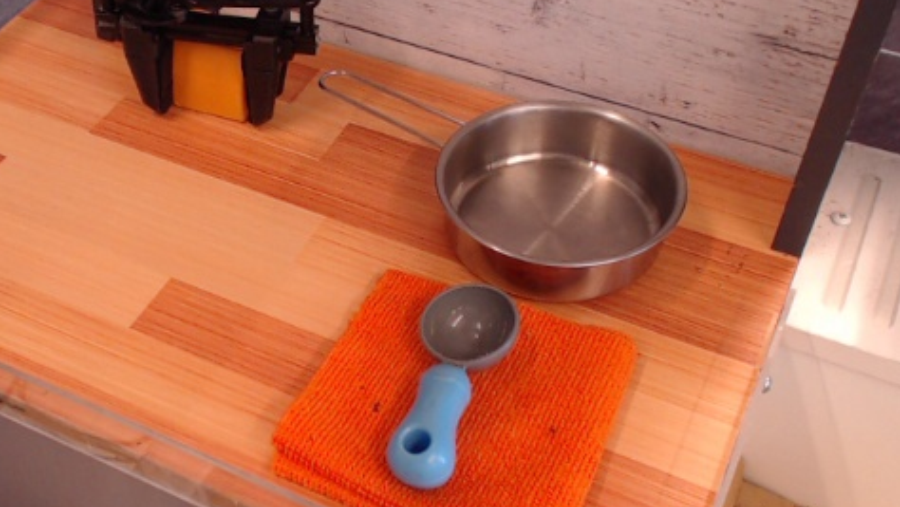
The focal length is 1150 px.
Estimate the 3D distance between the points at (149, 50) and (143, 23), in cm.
1.2
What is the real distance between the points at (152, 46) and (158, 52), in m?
0.014
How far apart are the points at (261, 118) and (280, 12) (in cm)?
5.2
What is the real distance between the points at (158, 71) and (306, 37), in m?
0.075
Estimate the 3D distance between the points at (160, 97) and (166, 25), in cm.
3.9
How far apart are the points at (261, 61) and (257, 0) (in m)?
0.028
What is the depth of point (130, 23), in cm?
51.1
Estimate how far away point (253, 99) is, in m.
0.528
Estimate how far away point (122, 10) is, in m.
0.515
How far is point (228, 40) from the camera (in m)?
0.518
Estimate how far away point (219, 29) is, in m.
0.515
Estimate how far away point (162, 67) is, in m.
0.540
